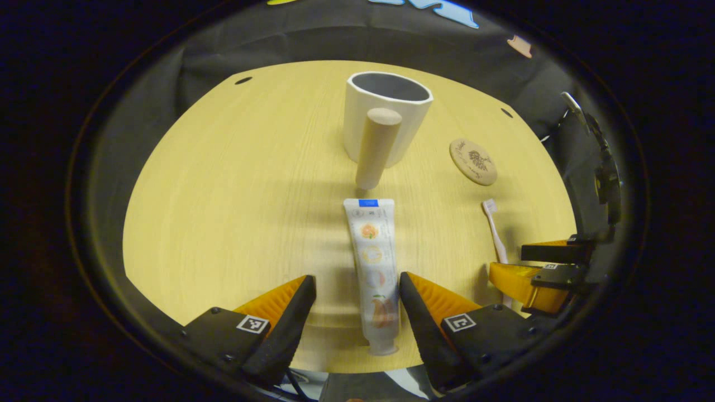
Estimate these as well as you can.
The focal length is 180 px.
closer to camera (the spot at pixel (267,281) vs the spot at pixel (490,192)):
The spot at pixel (267,281)
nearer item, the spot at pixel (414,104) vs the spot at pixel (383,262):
The spot at pixel (414,104)
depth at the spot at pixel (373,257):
153 millimeters
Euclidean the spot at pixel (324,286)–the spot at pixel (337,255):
36 millimeters
